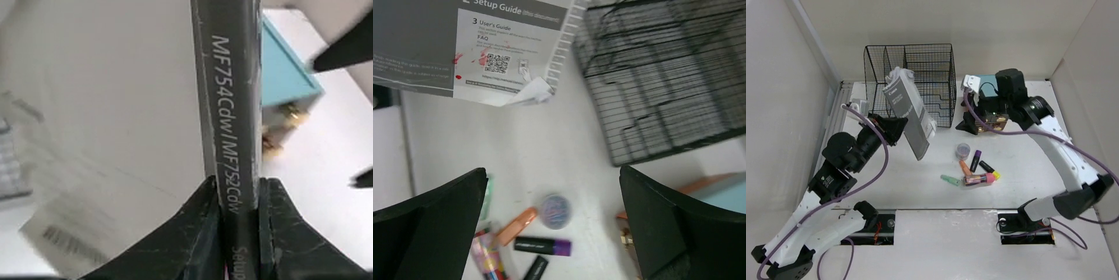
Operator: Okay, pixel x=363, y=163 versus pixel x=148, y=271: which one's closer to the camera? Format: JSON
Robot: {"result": "pixel x=148, y=271"}
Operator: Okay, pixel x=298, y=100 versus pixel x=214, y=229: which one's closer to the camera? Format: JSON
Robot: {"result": "pixel x=214, y=229"}
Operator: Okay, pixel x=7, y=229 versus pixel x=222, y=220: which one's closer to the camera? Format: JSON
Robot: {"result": "pixel x=222, y=220"}
